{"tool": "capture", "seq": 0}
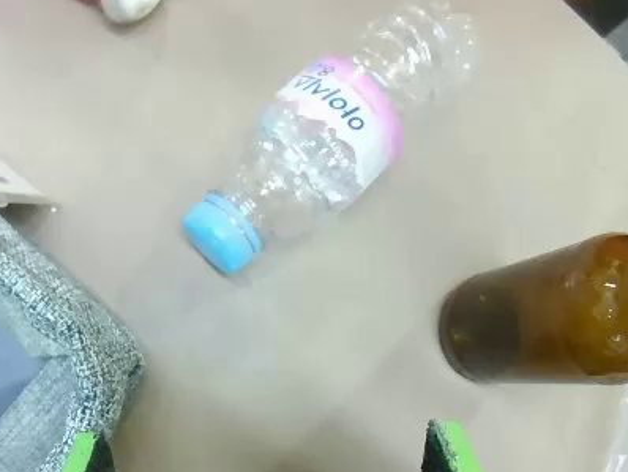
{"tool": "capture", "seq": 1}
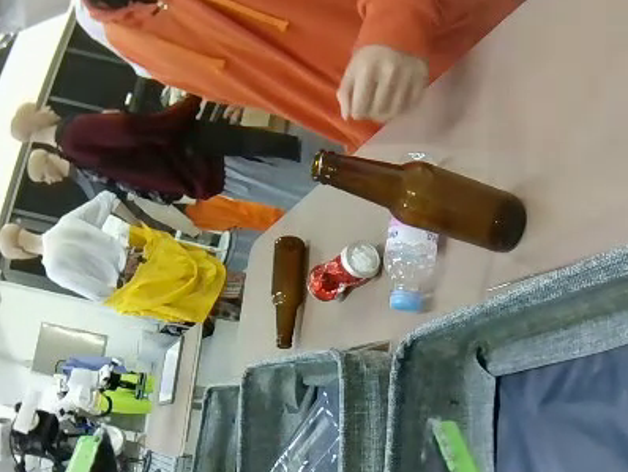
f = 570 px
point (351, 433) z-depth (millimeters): 515
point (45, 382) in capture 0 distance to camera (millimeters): 207
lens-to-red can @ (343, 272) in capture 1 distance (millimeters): 740
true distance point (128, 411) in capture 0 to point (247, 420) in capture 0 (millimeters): 52
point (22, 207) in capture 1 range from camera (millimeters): 4326
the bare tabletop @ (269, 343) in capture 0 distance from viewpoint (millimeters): 249
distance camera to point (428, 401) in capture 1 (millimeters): 469
